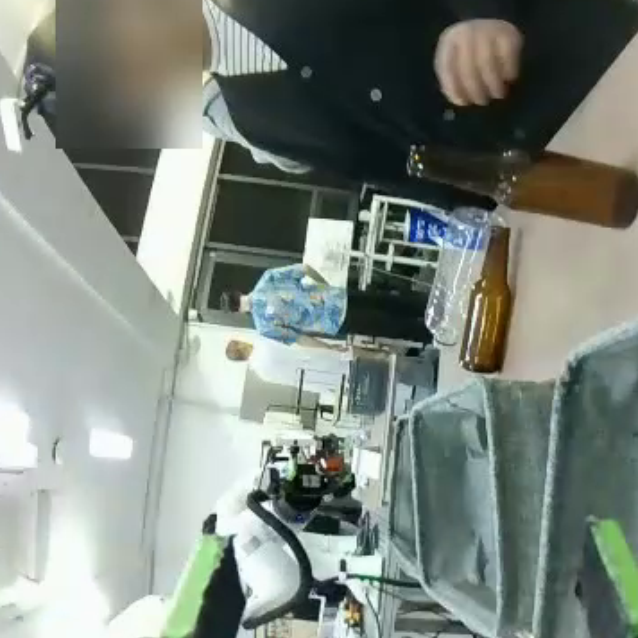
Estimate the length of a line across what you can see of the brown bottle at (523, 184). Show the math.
Actual size ≈ 4.2 cm
Opposite edges: (519, 208), (529, 157)
Apparent size = √((529 - 519)² + (208 - 157)²) = 52 px
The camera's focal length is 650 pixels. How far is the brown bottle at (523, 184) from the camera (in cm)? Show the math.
Depth = focal length · actual size / apparent size = 650 · 4.2 / 52 = 52.5 cm
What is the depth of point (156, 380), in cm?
530.0
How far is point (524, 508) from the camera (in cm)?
48.6
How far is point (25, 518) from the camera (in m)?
3.019
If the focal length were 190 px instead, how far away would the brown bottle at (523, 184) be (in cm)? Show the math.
Depth = focal length · actual size / apparent size = 190 · 4.2 / 52 = 15.3 cm
